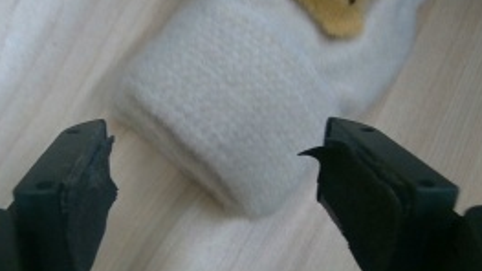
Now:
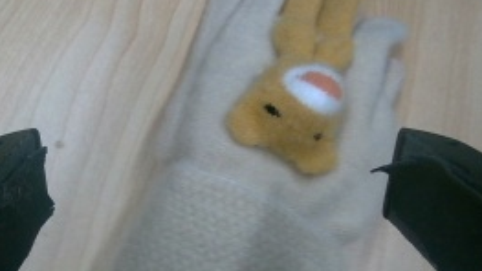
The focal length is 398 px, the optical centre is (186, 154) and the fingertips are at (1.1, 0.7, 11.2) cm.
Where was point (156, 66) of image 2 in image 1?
out of view
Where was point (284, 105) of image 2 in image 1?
out of view
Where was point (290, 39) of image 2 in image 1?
out of view
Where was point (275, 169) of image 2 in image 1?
[303, 22]
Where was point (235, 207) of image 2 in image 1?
[261, 42]
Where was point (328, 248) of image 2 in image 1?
[330, 108]
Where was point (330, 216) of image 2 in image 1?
[340, 81]
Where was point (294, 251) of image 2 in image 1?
[302, 99]
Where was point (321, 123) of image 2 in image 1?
out of view
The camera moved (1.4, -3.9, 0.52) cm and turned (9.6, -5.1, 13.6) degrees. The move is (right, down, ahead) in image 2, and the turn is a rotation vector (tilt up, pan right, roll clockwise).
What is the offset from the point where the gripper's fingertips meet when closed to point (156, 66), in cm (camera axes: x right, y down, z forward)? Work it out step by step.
In image 1: out of view, so can't triangulate
Depth by eye: about 20.0 cm
Right of the camera = (x - centre x) * depth / focal length = (156 - 186) * 20.0 / 398 = -1.5 cm
Down from the camera = (y - centre y) * depth / focal length = (66 - 154) * 20.0 / 398 = -4.4 cm
Offset = (right, down, depth) - fingertips = (-1.5, -4.4, 20.0) - (1.1, 0.7, 11.2) = (-2.6, -5.1, 8.8) cm
Is that point where the fingertips would close? no
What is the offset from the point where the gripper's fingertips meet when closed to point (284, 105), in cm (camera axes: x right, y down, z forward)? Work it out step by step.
In image 1: out of view, so can't triangulate
Depth by eye: about 13.2 cm
Right of the camera = (x - centre x) * depth / focal length = (284 - 186) * 13.2 / 398 = 3.3 cm
Down from the camera = (y - centre y) * depth / focal length = (105 - 154) * 13.2 / 398 = -1.6 cm
Offset = (right, down, depth) - fingertips = (3.3, -1.6, 13.2) - (1.1, 0.7, 11.2) = (2.2, -2.3, 2.0) cm
Is that point where the fingertips would close? no
